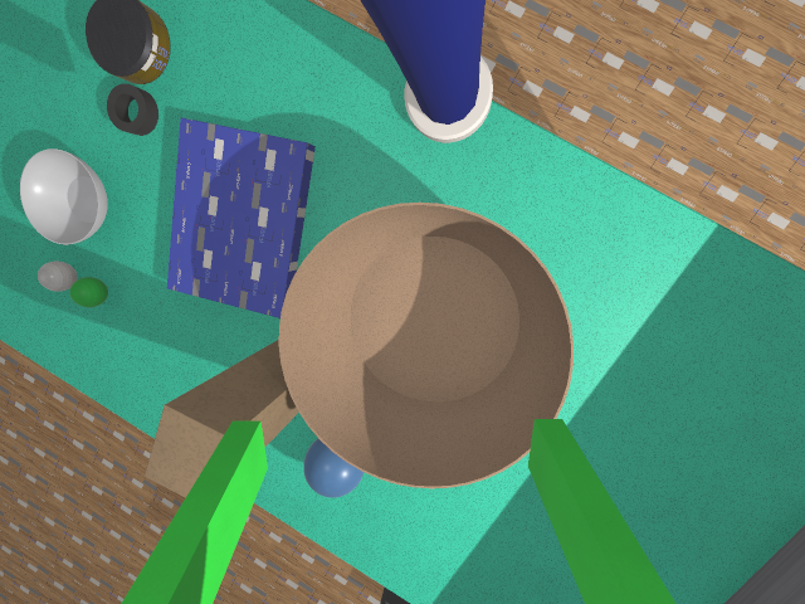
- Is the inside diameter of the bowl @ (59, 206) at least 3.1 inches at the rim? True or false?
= True.
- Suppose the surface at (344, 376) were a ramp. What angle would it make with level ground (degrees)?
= 72
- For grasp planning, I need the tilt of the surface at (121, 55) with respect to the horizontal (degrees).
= 0
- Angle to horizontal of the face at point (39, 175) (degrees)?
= 58
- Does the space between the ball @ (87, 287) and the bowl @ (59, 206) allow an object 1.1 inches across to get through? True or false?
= True.
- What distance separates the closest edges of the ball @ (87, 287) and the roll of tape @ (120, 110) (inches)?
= 7.6
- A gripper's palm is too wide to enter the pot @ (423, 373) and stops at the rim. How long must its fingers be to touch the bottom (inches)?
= 4.8
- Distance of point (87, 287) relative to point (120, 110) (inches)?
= 8.8
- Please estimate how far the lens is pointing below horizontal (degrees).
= 75
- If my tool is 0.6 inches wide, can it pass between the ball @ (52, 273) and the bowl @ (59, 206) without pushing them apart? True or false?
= True.
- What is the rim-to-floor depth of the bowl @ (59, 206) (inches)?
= 1.4
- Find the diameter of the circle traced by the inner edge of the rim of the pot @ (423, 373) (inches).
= 10.0
